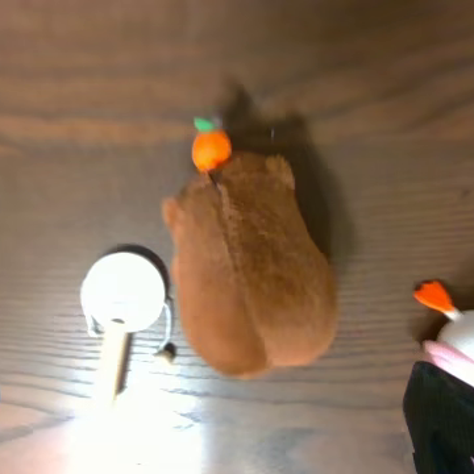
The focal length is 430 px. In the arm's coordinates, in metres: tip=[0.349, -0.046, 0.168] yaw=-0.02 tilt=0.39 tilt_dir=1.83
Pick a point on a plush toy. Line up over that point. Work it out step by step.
Plush toy: at (252, 274)
Spot straight below the gripper: (223, 299)
Error right in the picture ≈ 0.013 m
Error up in the picture ≈ 0.011 m
Picture right, in the arm's axes = (cos(yaw), sin(yaw)) = (cos(-0.02), sin(-0.02)) = (1.000, -0.020)
Picture up, in the arm's axes = (-sin(yaw), cos(yaw)) = (0.020, 1.000)
Move = error right * picture right + error up * picture up = 0.013 * (1.000, -0.020) + 0.011 * (0.020, 1.000) = (0.013, 0.011) m
Goal = tip + move = (0.349, -0.046) + (0.013, 0.011) = (0.362, -0.035) m
Distance to move = sqrt(0.013^2 + 0.011^2) = 0.017 m
Lined up before the move (within 0.02 m)? 0.017 < 0.02, so yes
